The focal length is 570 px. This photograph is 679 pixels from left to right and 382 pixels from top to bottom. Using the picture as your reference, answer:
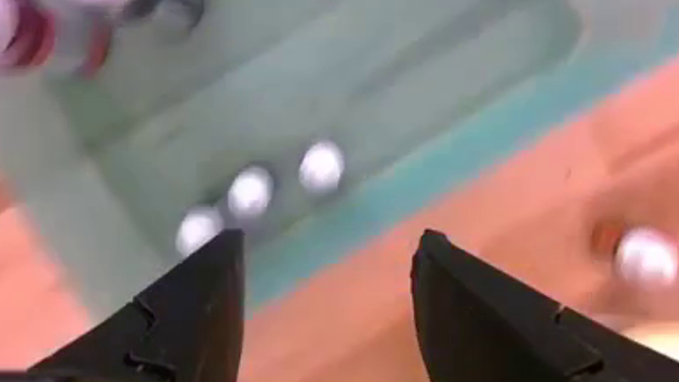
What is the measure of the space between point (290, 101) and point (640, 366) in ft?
0.729

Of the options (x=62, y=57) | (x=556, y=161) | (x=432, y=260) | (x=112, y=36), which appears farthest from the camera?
(x=556, y=161)

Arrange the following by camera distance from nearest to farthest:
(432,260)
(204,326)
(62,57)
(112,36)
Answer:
1. (204,326)
2. (432,260)
3. (62,57)
4. (112,36)

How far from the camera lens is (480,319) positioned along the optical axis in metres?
0.081

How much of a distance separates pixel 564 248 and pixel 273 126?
0.153 meters

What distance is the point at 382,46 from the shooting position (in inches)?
10.59

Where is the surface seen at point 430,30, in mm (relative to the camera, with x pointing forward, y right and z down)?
(269, 42, -75)

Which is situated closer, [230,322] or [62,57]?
[230,322]

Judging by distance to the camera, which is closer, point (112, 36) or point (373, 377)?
point (112, 36)

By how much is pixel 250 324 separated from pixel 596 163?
18.4 centimetres

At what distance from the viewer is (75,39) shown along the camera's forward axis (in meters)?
0.225

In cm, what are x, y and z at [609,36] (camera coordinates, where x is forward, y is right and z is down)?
(27.3, 12.4, -7.2)

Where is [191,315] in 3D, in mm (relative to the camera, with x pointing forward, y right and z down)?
(70, -18, 15)

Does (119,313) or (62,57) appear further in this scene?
(62,57)

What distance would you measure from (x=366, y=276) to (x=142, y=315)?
0.221m

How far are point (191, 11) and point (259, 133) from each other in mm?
65

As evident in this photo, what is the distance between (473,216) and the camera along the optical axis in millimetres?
284

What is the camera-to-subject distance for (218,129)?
27.2 cm

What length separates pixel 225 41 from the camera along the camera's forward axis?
26.5 centimetres

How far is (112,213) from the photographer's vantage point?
27.6 cm

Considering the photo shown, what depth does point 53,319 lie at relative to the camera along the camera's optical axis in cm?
28.2

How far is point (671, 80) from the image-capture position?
277 millimetres

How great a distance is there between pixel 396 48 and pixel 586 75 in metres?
0.089
